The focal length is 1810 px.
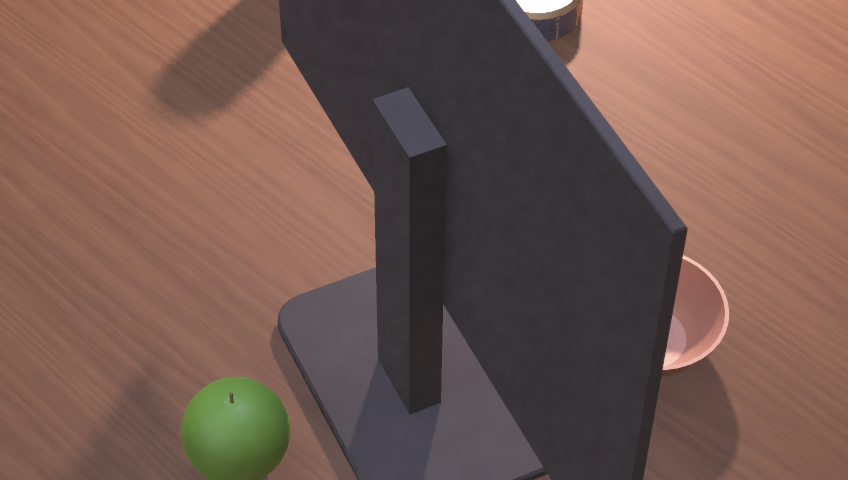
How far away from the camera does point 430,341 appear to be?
1.246 metres

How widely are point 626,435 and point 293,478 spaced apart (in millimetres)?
358

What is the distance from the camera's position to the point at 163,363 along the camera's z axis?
1342 millimetres

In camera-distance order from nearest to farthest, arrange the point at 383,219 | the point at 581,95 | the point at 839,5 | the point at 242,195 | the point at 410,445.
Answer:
1. the point at 581,95
2. the point at 383,219
3. the point at 410,445
4. the point at 242,195
5. the point at 839,5

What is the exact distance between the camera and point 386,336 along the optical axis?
50.71 inches

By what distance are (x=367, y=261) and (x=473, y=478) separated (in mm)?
220

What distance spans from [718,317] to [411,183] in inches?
12.94

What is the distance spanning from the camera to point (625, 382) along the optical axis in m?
0.963

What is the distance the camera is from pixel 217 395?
48.79 inches

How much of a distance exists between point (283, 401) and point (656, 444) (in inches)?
10.69

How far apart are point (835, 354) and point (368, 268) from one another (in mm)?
360

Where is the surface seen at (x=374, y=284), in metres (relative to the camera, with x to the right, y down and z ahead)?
(-0.038, 0.034, 1.379)

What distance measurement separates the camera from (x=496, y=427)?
4.245 feet

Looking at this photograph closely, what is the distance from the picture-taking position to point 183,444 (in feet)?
4.095

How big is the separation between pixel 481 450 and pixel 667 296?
42.4 cm

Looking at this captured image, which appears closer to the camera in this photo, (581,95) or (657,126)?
(581,95)

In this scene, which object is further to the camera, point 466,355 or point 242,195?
point 242,195

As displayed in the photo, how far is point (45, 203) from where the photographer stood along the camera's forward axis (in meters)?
1.444

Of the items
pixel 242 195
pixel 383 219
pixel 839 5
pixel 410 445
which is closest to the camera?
pixel 383 219

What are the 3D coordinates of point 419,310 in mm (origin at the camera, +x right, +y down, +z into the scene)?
(-3, 47, 1214)

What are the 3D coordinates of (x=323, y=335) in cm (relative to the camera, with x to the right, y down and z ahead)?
(-7.5, 7.1, 134.7)

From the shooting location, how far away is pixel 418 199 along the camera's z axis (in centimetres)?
112.8
